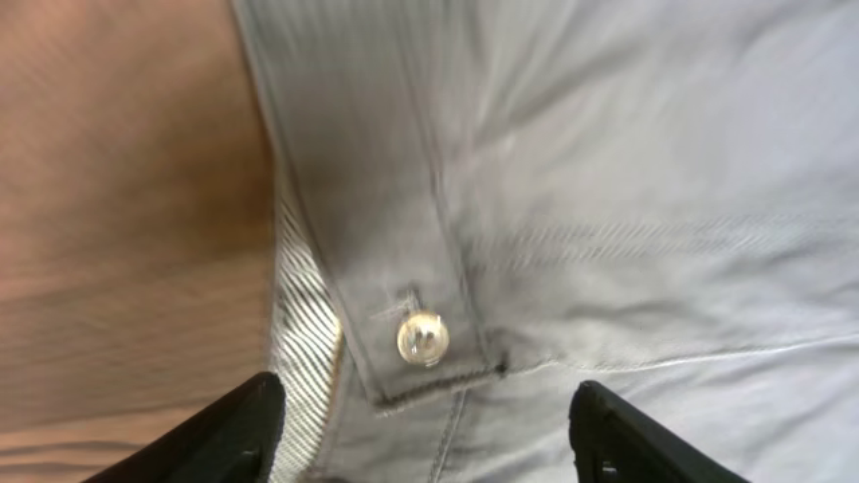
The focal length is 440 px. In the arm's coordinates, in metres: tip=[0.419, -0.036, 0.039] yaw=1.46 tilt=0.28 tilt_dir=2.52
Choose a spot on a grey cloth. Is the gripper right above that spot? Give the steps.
Grey cloth: pixel (571, 161)
Spot straight below the gripper: (408, 318)
Gap right in the picture ≈ 0.050 m
Gap up in the picture ≈ 0.050 m
Picture right, in the arm's axes = (cos(yaw), sin(yaw)) = (cos(1.46), sin(1.46)) = (0.111, 0.994)
Picture up, in the arm's axes = (-sin(yaw), cos(yaw)) = (-0.994, 0.111)
Move = gap right × picture right + gap up × picture up = 0.050 × (0.111, 0.994) + 0.050 × (-0.994, 0.111) = (-0.044, 0.055) m
Target = tip + move = (0.419, -0.036) + (-0.044, 0.055) = (0.375, 0.019) m
Length of the move = √((-0.044)² + 0.055²) = 0.070 m
Lined up (within 0.02 m)? 0.070 ≥ 0.02, so no
